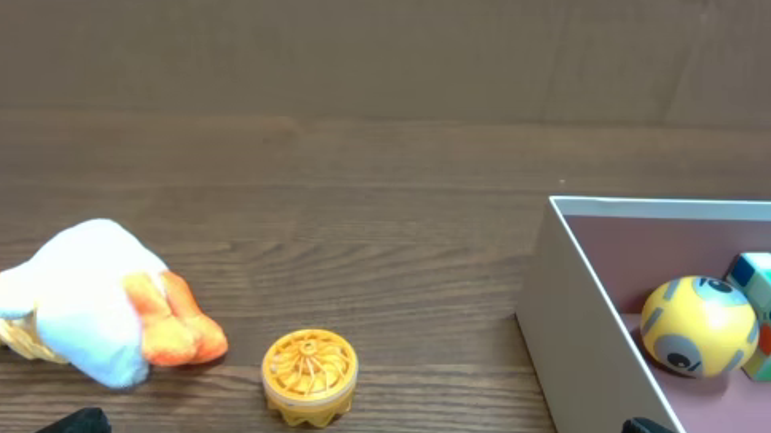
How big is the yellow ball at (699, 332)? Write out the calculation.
Physical size ≈ 5.5 cm
Opposite edges: (699, 277), (699, 376)
Size in pixels = 376 - 277 = 99 px
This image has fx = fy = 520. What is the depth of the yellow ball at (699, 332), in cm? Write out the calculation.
Depth = focal length * physical size / size in pixels = 520 * 5.5 / 99 = 28.9 cm
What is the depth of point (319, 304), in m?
0.349
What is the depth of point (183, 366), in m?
0.301
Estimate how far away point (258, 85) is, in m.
0.579
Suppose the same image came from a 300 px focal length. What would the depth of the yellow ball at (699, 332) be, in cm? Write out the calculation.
Depth = focal length * physical size / size in pixels = 300 * 5.5 / 99 = 16.7 cm
